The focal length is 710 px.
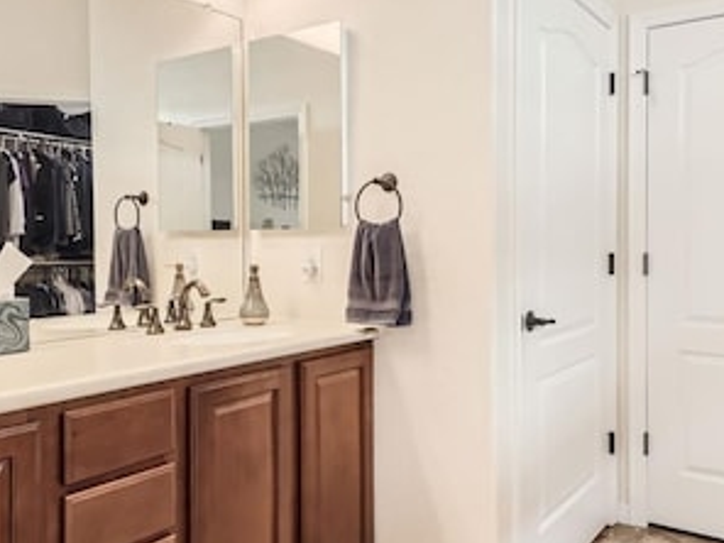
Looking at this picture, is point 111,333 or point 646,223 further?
point 646,223

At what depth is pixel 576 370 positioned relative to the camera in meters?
2.66

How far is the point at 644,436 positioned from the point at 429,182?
5.28 ft

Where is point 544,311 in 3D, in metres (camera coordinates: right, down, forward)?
(0.61, 0.13, 2.37)

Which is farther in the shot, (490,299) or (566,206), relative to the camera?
(566,206)

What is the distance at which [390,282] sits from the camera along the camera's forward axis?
84.8 inches

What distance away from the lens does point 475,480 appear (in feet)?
6.98

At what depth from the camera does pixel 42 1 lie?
1.99 meters

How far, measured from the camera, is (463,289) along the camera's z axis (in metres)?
2.12

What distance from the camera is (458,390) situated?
215 centimetres

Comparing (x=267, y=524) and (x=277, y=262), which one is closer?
(x=267, y=524)

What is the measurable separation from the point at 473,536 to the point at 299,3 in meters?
1.84

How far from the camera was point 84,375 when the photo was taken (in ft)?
4.87

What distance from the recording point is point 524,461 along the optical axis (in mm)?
2273

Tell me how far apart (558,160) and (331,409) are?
3.83ft

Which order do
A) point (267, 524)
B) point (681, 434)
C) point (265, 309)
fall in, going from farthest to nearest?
point (681, 434) → point (265, 309) → point (267, 524)

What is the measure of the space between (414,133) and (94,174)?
3.27 ft

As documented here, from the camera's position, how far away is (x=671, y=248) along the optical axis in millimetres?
2879

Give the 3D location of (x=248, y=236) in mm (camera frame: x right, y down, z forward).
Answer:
(-416, -134, 2621)

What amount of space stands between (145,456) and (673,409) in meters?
2.21

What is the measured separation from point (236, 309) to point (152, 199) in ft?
1.63

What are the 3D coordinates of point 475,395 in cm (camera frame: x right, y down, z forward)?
(34, 37, 212)

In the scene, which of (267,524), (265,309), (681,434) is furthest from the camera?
(681,434)
